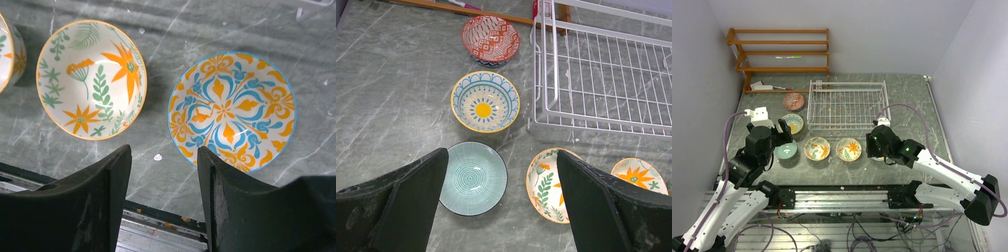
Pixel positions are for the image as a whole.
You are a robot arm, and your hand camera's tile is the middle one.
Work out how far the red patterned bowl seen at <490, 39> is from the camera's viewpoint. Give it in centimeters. 45.9 cm.
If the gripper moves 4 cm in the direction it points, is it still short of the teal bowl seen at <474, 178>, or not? Yes.
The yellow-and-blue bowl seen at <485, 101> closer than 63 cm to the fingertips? Yes.
